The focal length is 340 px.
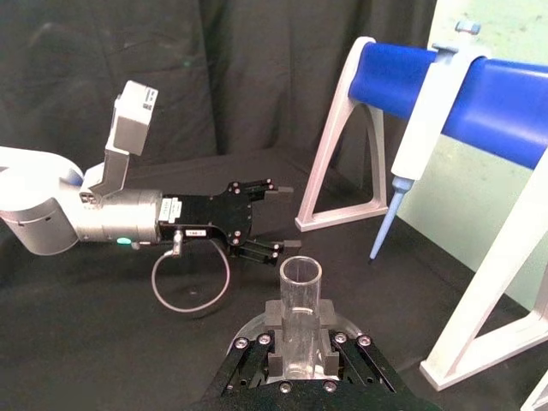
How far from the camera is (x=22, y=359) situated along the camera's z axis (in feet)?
1.11

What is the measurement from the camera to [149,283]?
1.410 feet

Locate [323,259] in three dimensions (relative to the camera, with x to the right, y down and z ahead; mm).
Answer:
(71, 75, 482)

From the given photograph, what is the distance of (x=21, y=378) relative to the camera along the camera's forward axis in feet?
1.05

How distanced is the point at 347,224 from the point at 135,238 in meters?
0.34

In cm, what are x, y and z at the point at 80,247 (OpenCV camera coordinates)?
(-28.4, 6.0, 49.4)

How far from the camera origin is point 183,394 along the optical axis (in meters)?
0.31

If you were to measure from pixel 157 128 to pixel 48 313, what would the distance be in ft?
1.44

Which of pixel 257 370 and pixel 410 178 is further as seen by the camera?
pixel 410 178

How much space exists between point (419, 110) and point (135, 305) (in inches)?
14.60

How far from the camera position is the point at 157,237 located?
35.2 centimetres

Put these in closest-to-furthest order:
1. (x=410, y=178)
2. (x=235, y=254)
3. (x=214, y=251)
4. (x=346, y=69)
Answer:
(x=410, y=178) < (x=235, y=254) < (x=346, y=69) < (x=214, y=251)

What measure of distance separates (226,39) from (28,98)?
38.9 cm

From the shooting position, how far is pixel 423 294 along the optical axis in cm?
42.5

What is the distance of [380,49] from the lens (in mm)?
396

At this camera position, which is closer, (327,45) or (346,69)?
(346,69)

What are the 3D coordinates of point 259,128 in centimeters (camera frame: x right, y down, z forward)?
(-3.2, -18.6, 80.9)

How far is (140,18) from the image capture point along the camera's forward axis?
602mm

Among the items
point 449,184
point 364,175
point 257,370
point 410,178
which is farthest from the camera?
point 364,175

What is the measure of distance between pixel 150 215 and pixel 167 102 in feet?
1.40

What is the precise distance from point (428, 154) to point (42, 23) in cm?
65.0

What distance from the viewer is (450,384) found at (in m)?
0.32
